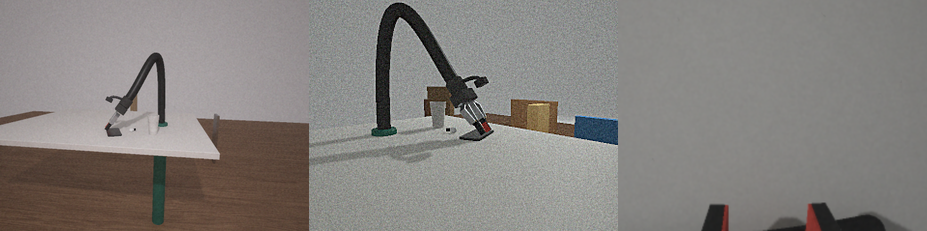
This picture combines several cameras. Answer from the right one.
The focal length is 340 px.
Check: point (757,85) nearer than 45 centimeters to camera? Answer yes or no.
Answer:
yes
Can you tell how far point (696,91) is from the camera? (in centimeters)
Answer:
19.4
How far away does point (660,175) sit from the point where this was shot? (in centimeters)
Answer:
17.3
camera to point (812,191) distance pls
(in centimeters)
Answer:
17.3
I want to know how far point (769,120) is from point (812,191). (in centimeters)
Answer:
4.6
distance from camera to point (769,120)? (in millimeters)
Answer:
189
